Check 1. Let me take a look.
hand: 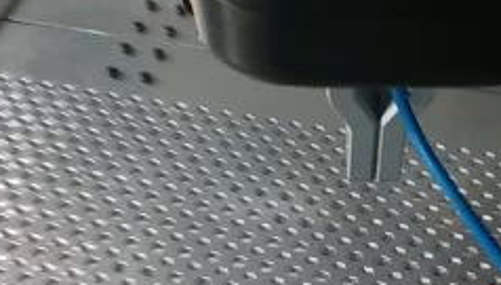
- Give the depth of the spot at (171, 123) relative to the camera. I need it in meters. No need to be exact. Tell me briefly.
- The spot at (171, 123) sits 0.54 m from the camera.
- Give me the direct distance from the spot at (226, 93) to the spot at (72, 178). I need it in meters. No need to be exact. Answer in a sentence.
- From the spot at (226, 93) to the spot at (72, 178) it is 0.14 m.
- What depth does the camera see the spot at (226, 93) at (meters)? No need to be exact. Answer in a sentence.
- Seen from the camera, the spot at (226, 93) lies at a depth of 0.56 m.
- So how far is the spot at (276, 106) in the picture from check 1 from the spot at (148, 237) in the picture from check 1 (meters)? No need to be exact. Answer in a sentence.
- The distance of the spot at (276, 106) in the picture from check 1 from the spot at (148, 237) in the picture from check 1 is about 0.15 m.
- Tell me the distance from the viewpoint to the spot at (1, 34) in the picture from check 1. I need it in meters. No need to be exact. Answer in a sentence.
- The distance between the lens and the spot at (1, 34) in the picture from check 1 is 0.62 m.
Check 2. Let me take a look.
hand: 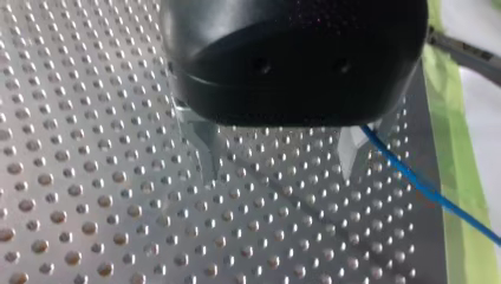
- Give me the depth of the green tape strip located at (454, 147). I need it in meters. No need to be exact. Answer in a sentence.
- The distance between the lens and the green tape strip located at (454, 147) is 0.38 m.
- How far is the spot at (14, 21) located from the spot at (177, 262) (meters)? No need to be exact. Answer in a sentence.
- The spot at (177, 262) lies at a distance from the spot at (14, 21) of about 0.25 m.
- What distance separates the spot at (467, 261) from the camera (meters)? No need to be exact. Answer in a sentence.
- From the look of it, the spot at (467, 261) is 0.30 m from the camera.
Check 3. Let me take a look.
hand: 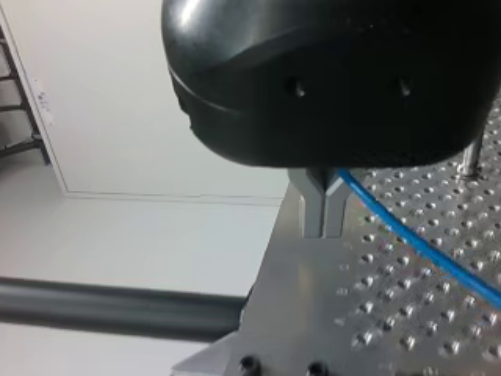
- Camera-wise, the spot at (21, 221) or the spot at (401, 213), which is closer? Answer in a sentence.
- Checking the spot at (21, 221) against the spot at (401, 213), the one with less depth is the spot at (401, 213).
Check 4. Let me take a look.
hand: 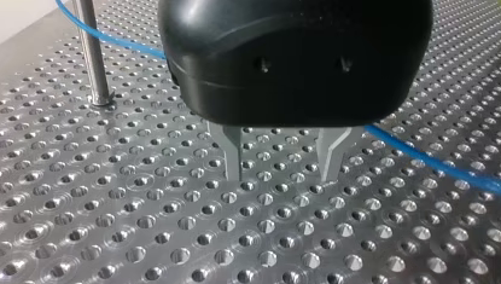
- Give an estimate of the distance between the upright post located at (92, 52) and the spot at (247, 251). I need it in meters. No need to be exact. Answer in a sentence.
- The distance of the upright post located at (92, 52) from the spot at (247, 251) is about 0.17 m.
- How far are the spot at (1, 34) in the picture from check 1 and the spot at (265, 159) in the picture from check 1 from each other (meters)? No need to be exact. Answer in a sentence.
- The Euclidean distance from the spot at (1, 34) in the picture from check 1 to the spot at (265, 159) in the picture from check 1 measures 0.29 m.
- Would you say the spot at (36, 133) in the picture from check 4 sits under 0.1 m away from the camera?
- No.
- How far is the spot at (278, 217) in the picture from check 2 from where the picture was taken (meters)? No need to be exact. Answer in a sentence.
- The camera depth at the spot at (278, 217) in the picture from check 2 is 0.27 m.
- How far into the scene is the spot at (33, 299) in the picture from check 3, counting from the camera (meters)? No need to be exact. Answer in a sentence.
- Relative to the camera, the spot at (33, 299) in the picture from check 3 sits at a depth of 0.32 m.
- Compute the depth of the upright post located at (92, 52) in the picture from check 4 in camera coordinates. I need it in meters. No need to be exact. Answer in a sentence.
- Measured from the camera, the upright post located at (92, 52) in the picture from check 4 is 0.25 m away.
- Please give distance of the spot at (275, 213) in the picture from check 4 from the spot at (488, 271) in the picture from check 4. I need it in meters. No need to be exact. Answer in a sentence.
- Going straight from the spot at (275, 213) in the picture from check 4 to the spot at (488, 271) in the picture from check 4 covers 0.10 m.
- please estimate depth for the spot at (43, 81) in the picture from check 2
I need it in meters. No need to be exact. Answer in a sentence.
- Relative to the camera, the spot at (43, 81) in the picture from check 2 sits at a depth of 0.27 m.
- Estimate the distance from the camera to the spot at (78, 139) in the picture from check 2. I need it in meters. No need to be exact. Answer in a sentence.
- Seen from the camera, the spot at (78, 139) in the picture from check 2 lies at a depth of 0.26 m.
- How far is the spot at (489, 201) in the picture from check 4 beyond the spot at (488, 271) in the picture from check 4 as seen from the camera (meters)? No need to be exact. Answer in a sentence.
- The depth of the spot at (489, 201) in the picture from check 4 minus the depth of the spot at (488, 271) in the picture from check 4 comes out to 0.04 m.
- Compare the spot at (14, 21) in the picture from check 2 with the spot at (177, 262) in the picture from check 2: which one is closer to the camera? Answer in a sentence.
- Of the spot at (14, 21) in the picture from check 2 and the spot at (177, 262) in the picture from check 2, the one in front from the camera's view is the spot at (177, 262) in the picture from check 2.
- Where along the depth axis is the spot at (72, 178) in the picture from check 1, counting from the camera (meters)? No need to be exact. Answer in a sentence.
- The image puts the spot at (72, 178) in the picture from check 1 at a depth of 0.51 m.
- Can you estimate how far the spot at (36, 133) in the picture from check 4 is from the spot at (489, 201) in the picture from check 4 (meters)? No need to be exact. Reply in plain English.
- Straight-line distance, the spot at (489, 201) in the picture from check 4 to the spot at (36, 133) in the picture from check 4: 0.28 m.
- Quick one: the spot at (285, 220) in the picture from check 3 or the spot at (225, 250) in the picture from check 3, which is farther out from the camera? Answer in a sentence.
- Ranking the spot at (225, 250) in the picture from check 3 and the spot at (285, 220) in the picture from check 3 by depth, the farther comes out as the spot at (225, 250) in the picture from check 3.
